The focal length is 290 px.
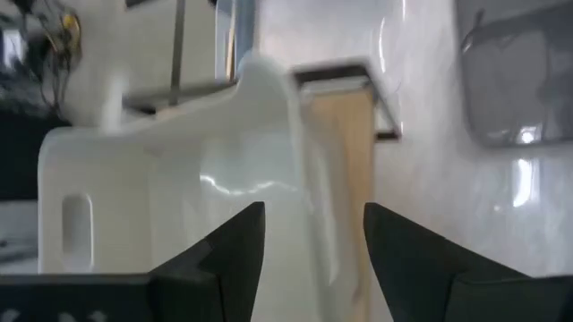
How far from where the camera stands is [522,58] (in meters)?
0.26

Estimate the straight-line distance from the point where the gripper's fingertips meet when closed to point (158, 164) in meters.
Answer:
0.20

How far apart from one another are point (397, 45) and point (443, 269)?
1.022 feet

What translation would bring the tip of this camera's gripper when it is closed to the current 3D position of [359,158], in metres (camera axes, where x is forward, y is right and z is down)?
(0.069, 0.033, -0.022)

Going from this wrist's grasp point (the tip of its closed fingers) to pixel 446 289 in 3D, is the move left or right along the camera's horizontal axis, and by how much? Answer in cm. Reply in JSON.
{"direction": "right", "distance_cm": 2.3}

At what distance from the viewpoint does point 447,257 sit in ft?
0.21

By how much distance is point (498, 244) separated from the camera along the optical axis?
0.27 metres

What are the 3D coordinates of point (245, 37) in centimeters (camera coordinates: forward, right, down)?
(40.7, -6.1, -17.8)

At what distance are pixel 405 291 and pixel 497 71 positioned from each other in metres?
0.28

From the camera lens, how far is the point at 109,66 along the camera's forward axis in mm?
2018

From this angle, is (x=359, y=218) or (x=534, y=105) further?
(x=534, y=105)

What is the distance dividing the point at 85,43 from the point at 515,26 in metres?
2.73

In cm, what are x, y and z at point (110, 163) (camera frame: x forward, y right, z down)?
(24.0, -14.9, 0.0)

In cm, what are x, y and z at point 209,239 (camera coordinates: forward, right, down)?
(7.5, -2.0, 2.0)

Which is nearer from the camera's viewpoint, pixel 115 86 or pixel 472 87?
pixel 472 87

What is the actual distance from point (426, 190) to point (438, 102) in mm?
92

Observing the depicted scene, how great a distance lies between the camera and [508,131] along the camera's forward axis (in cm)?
26.6

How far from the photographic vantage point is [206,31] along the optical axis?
1600 millimetres

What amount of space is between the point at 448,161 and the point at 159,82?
5.933 feet

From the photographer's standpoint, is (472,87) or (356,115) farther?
(472,87)

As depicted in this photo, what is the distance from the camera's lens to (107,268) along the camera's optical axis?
22.7 cm

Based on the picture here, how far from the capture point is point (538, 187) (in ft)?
0.83

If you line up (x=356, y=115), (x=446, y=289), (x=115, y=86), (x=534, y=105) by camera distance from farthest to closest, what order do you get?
1. (x=115, y=86)
2. (x=534, y=105)
3. (x=356, y=115)
4. (x=446, y=289)

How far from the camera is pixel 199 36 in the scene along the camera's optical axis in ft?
5.33

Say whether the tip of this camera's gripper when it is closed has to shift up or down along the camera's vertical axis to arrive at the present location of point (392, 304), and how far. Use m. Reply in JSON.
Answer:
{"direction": "down", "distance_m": 0.022}

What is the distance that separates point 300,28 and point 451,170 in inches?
9.94

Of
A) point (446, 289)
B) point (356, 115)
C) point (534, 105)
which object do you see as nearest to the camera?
point (446, 289)
